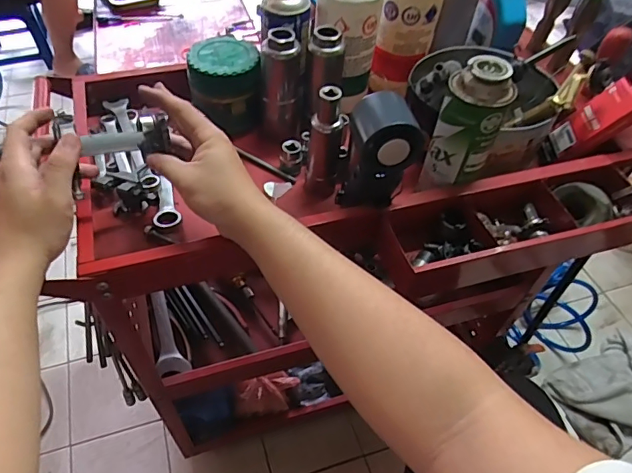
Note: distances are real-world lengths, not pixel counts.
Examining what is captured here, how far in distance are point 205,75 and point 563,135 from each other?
1.571 ft

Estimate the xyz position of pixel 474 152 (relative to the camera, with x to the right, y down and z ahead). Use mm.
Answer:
(170, -91, 523)

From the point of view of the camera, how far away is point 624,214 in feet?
1.899

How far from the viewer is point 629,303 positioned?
139.8 centimetres

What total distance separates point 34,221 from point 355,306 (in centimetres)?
27.9

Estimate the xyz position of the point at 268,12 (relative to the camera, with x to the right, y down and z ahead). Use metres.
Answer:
(-0.061, -0.287, 0.602)

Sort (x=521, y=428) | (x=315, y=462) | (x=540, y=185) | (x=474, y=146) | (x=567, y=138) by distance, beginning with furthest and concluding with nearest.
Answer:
(x=315, y=462)
(x=567, y=138)
(x=540, y=185)
(x=474, y=146)
(x=521, y=428)

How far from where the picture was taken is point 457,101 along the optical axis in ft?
1.633

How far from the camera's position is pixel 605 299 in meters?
1.404

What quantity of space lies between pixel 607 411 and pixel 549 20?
85.8cm

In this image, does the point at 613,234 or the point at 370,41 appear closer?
the point at 370,41

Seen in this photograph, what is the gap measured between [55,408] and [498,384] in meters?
1.055

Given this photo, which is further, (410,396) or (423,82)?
(423,82)

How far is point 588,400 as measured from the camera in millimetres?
1115

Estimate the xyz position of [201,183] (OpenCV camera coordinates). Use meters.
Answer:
(-0.106, -0.050, 0.432)

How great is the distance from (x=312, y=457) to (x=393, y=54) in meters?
0.824

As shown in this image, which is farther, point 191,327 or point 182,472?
point 182,472

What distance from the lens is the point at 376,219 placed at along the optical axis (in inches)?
20.28

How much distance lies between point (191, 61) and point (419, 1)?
0.313 m

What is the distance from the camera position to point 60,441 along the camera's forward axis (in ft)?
3.309

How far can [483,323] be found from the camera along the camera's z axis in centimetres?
109.6

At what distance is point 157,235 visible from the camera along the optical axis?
0.539 m

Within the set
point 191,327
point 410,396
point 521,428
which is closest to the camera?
point 521,428
